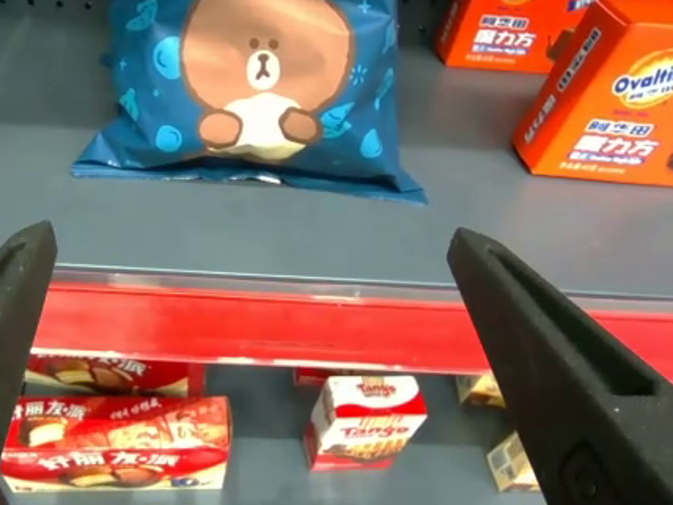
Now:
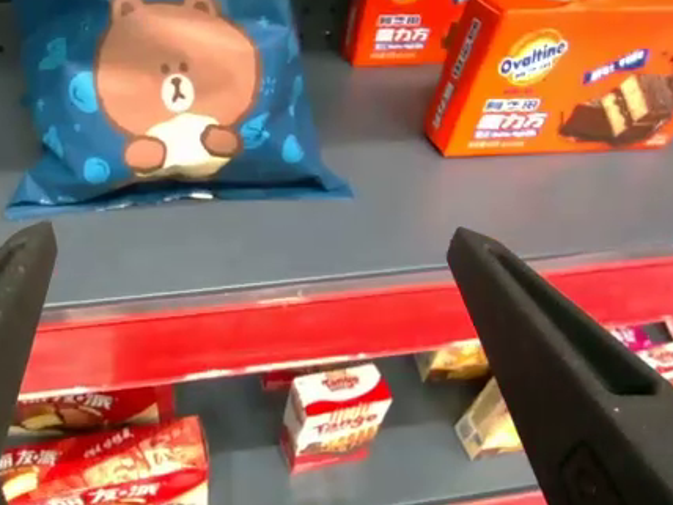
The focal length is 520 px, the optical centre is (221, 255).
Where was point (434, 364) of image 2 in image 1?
[476, 387]
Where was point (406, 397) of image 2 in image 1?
[441, 416]
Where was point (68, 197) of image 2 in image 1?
[136, 162]
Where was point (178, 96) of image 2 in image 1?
[263, 74]
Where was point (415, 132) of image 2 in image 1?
[504, 144]
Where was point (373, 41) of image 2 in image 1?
[472, 41]
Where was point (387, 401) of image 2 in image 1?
[421, 417]
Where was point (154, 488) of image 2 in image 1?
[174, 460]
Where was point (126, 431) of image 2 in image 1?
[154, 400]
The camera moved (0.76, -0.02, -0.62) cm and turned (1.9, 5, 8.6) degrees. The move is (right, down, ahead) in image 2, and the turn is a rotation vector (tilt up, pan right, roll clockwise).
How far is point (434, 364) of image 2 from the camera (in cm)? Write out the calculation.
In image 1: (476, 387)
Lens distortion: small
With the camera's turn undone = (476, 387) rotated by (-1.9, -5, -8.6) degrees = (441, 365)
Parallax in x = 441 - 434 = 7 px, too small to triangulate
Depth by eye ≈ 69.9 cm
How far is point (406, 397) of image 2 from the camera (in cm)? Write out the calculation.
In image 1: (441, 416)
Lens distortion: small
With the camera's turn undone = (441, 416) rotated by (-1.9, -5, -8.6) degrees = (413, 398)
Parallax in x = 413 - 406 = 7 px, too small to triangulate
Depth by eye ≈ 69.8 cm
